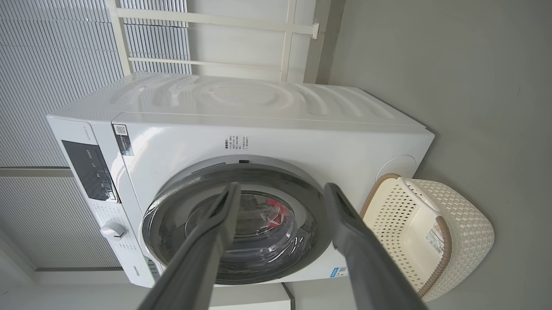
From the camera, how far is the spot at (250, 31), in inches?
47.1
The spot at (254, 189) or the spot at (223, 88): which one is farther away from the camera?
spot at (223, 88)
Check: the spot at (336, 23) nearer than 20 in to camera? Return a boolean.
false
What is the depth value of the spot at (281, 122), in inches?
17.9
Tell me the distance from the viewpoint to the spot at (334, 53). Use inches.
43.5
